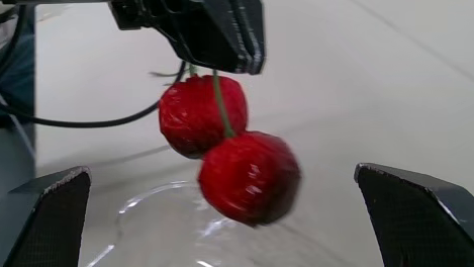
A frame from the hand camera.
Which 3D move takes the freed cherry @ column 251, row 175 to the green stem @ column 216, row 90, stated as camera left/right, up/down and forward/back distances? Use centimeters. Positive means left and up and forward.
0.7, 2.5, 2.2
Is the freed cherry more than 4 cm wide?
No.
